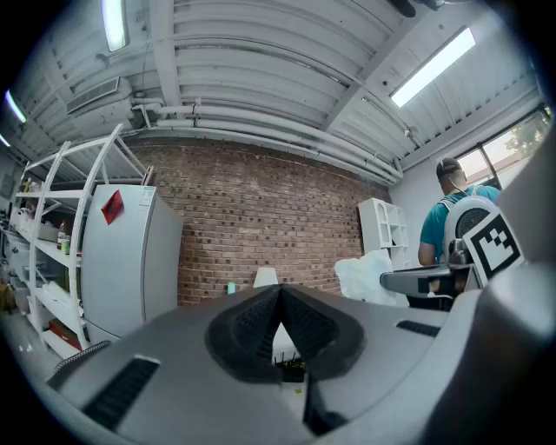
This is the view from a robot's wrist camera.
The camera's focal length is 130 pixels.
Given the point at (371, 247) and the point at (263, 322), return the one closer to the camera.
point at (263, 322)
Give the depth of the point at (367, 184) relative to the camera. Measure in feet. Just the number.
7
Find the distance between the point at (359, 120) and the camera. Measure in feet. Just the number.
4
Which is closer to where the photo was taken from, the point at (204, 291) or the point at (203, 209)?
point at (204, 291)
